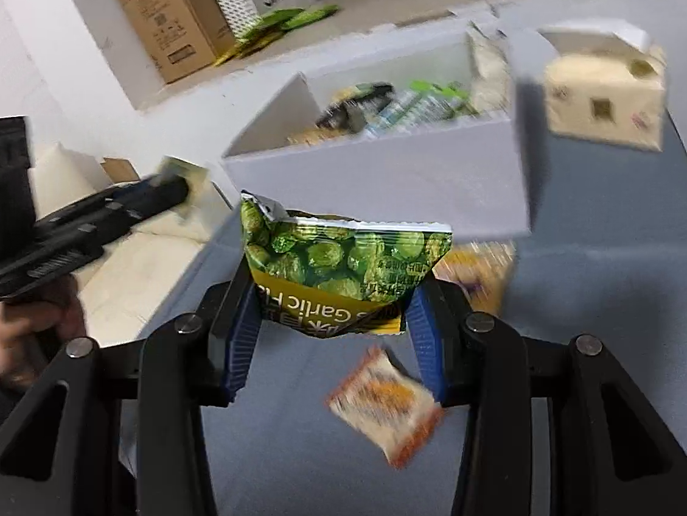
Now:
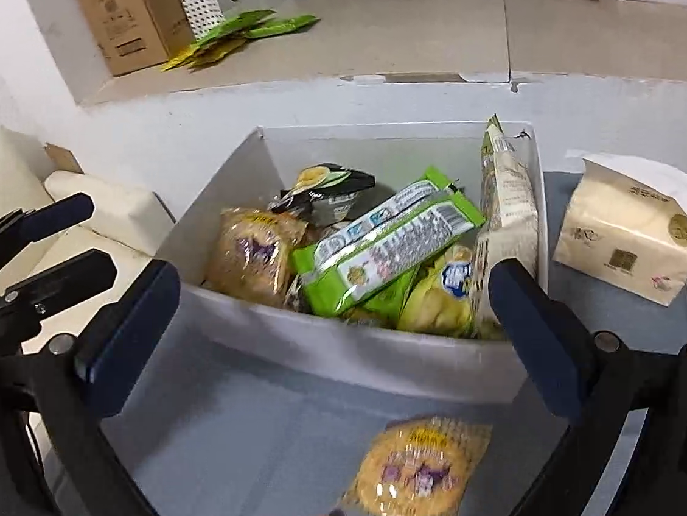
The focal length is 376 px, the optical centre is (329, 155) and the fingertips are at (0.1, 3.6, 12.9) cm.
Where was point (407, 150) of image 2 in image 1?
[414, 65]
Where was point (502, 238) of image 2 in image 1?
[488, 93]
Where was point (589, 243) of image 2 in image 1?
[569, 101]
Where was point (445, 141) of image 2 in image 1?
[441, 50]
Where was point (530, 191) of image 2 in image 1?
[501, 56]
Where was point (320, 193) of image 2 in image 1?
[352, 102]
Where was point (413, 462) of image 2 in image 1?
[448, 278]
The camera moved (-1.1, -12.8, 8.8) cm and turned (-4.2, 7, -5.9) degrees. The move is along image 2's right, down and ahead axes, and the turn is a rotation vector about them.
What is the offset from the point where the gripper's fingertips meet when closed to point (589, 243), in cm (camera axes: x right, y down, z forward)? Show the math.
Same point in image 1: (569, 101)
Lens distortion: too large to triangulate
Depth by eye ~ 25.0 cm
Right of the camera ~ 21.6 cm
Down from the camera ~ 7.3 cm
Offset = (right, down, depth) - fingertips = (21.6, 7.3, 25.0) - (0.1, 3.6, 12.9) = (21.5, 3.7, 12.1) cm
Would the fingertips close on that exact spot? no
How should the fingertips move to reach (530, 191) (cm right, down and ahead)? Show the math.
Same point in image 1: (501, 56)
Lens distortion: too large to triangulate
Depth by eye ~ 24.2 cm
Right of the camera ~ 14.5 cm
Down from the camera ~ 2.6 cm
Offset = (right, down, depth) - fingertips = (14.5, 2.6, 24.2) - (0.1, 3.6, 12.9) = (14.4, -1.0, 11.3) cm
Would the fingertips close on that exact spot? no
